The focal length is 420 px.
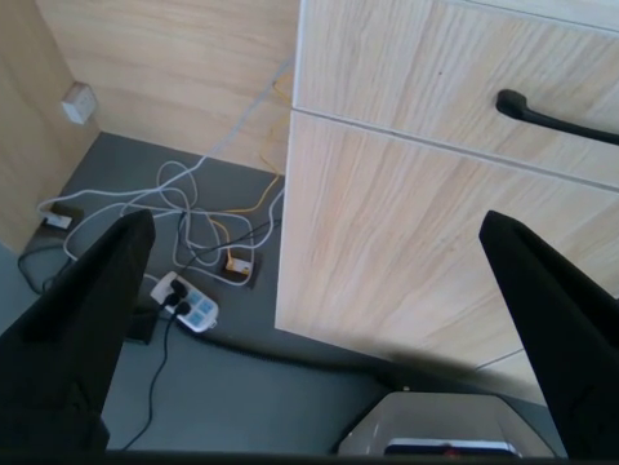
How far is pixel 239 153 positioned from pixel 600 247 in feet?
2.801

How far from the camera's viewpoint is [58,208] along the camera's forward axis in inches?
41.16

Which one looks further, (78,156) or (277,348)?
(78,156)

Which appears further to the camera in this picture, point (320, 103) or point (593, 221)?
point (593, 221)

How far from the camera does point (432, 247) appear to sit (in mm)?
516

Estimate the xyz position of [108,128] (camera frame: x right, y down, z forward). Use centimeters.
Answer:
(-55.2, -28.6, 115.4)

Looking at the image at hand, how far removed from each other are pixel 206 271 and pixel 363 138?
0.717 meters

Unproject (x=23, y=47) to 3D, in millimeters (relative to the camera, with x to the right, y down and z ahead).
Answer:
(-595, -386, 865)

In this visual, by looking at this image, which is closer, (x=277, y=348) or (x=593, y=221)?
(x=593, y=221)

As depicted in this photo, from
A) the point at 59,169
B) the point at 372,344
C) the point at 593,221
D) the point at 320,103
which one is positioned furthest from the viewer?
the point at 59,169

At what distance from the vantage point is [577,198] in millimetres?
391

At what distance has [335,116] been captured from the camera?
0.374m

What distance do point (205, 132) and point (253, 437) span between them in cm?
72.4

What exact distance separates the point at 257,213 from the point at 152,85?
391 millimetres

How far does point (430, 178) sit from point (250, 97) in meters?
0.641

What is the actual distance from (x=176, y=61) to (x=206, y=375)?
26.87 inches

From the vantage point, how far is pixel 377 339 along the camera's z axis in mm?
839

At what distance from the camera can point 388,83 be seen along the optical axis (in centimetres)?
33.1

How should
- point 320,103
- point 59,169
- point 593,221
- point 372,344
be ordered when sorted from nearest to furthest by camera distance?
point 320,103 → point 593,221 → point 372,344 → point 59,169

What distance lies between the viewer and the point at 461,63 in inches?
11.98

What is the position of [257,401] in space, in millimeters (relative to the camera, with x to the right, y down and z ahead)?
(-111, 360, 905)

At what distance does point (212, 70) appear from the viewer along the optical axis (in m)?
0.912

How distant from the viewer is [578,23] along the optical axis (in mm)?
266
